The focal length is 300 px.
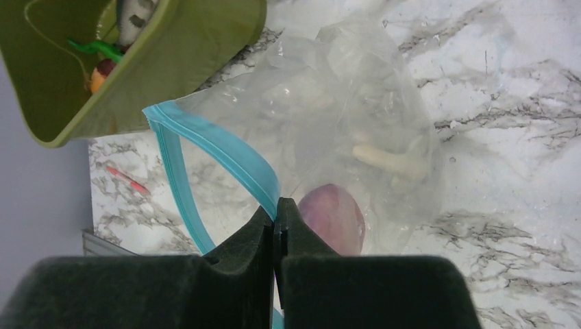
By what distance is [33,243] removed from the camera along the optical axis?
0.65 meters

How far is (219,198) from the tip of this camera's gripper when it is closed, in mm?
356

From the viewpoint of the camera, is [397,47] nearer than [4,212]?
Yes

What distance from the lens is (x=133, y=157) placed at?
0.59 metres

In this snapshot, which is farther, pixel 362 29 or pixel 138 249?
pixel 138 249

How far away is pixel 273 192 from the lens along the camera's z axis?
0.432ft

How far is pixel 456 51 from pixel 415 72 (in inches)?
1.66

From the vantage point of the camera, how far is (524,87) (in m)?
0.27

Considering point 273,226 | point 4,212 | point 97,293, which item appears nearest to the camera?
point 97,293

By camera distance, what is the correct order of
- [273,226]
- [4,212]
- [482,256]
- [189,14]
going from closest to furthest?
[273,226] → [189,14] → [482,256] → [4,212]

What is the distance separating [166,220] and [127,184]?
5.23 inches

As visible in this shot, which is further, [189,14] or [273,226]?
[189,14]

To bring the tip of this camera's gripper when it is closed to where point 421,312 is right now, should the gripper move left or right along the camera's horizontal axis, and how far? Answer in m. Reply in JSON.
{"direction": "right", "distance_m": 0.020}

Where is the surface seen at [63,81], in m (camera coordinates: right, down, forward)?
(-0.380, -0.140, 0.487)

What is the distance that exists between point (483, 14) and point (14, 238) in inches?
34.79

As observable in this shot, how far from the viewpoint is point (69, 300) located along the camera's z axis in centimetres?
3.1

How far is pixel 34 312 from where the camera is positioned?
30 mm

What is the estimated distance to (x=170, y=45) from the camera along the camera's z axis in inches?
12.08

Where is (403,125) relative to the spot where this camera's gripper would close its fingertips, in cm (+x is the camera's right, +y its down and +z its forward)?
(12.8, -6.4, 17.4)

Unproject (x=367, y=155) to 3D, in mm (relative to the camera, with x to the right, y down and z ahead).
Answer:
(81, -12, 323)

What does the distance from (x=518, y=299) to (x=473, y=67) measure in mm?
238

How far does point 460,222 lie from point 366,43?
222mm

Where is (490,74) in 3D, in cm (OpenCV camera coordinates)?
(19.2, -8.9, 28.5)

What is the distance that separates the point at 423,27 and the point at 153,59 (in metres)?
0.29

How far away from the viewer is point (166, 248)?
572 millimetres

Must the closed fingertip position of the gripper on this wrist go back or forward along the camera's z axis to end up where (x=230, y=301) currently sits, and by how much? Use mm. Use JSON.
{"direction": "back", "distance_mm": 101}

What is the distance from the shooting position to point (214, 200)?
0.49m
